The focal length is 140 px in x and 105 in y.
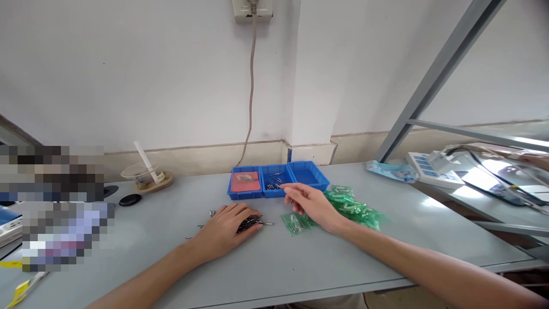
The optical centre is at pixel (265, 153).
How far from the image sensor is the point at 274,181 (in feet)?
1.534

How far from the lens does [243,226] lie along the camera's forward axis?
316 mm

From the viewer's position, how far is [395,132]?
469 millimetres

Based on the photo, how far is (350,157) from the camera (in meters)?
0.675

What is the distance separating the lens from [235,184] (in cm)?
40.2

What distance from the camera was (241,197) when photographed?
39.7 centimetres

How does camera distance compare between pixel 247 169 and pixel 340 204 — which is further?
pixel 247 169

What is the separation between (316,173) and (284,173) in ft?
0.363

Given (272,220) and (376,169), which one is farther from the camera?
(376,169)

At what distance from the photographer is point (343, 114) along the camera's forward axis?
0.510 m

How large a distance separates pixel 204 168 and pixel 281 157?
35.2 cm

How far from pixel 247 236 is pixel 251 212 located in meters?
0.058

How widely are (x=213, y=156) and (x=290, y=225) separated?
16.96 inches

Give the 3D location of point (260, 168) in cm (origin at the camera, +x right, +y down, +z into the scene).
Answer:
(-1.7, 7.4, 49.3)

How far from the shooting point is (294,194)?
306 mm

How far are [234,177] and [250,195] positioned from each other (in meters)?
0.092

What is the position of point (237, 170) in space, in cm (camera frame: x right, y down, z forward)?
(-10.1, 8.5, 50.0)

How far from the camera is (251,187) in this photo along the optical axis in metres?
0.387

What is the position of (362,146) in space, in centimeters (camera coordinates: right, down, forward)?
(45.8, -4.0, 63.5)

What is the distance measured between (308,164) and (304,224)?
0.872 ft
